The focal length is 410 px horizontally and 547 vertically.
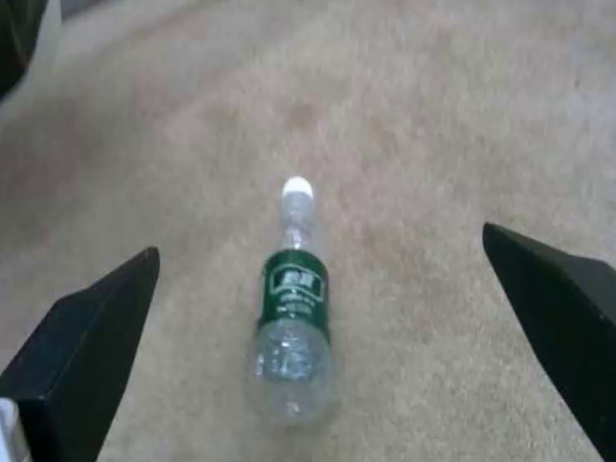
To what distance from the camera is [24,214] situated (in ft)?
1.38

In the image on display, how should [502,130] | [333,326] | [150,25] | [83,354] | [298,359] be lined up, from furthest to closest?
[150,25] → [502,130] → [333,326] → [298,359] → [83,354]

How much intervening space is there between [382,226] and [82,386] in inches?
14.36

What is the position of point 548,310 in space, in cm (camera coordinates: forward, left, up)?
(10.1, -5.8, -1.4)

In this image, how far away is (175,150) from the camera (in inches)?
18.94

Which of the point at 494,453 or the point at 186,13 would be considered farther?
the point at 186,13

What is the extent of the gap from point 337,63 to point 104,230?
0.36 m

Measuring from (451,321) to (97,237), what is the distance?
0.35 m

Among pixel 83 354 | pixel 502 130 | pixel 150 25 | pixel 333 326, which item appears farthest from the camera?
pixel 150 25

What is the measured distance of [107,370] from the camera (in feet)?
0.30

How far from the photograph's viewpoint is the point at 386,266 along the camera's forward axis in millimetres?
398

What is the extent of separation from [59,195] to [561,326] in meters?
0.48

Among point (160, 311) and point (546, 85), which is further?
point (546, 85)

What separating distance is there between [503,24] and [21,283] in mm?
715

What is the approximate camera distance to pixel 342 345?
0.35 meters

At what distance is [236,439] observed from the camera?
30.9cm

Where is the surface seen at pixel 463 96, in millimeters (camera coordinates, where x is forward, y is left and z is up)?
(551, -209, 137)

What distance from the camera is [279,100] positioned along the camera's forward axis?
53.8cm

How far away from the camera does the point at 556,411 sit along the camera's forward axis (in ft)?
1.07

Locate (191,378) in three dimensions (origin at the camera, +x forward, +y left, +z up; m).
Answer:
(0.332, 0.095, -0.090)

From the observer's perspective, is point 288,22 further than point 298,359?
Yes

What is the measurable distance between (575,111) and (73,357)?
0.62 m

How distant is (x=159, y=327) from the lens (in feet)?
1.17
